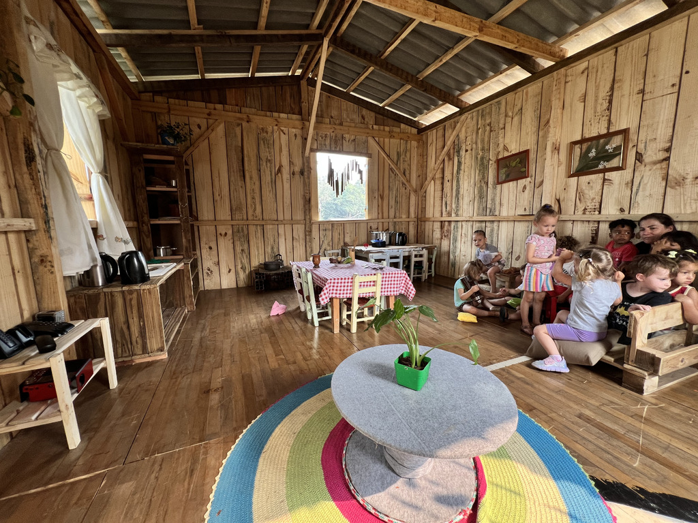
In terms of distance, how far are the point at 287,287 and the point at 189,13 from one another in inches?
156

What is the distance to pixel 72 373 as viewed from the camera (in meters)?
1.67

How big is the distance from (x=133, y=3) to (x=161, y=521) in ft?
14.7

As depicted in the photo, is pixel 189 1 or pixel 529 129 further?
pixel 529 129

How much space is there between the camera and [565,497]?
1.18 m

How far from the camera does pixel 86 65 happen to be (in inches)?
108

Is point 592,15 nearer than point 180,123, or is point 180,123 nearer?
point 592,15

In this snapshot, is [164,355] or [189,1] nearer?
[164,355]

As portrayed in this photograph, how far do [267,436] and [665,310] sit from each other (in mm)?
2858

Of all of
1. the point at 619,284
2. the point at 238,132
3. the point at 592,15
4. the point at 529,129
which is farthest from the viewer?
the point at 238,132

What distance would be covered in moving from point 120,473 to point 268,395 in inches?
31.8

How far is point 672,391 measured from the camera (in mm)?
1925

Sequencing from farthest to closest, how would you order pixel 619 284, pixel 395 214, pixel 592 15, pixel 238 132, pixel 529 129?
pixel 395 214
pixel 238 132
pixel 529 129
pixel 592 15
pixel 619 284

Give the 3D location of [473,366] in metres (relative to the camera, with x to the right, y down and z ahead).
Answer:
(0.65, 0.55, 1.44)

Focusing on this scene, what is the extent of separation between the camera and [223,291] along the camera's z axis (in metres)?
4.96

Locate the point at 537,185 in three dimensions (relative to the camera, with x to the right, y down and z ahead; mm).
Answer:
(2803, -1130, 4090)

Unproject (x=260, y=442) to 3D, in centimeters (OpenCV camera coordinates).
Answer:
(-48, 100, 151)

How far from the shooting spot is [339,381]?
4.40 feet

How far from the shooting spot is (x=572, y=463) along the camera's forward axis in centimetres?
135

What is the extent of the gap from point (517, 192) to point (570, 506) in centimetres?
428

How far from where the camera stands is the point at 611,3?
2.80 meters

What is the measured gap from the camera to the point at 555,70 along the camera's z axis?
12.1ft

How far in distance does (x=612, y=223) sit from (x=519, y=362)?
2.01 metres
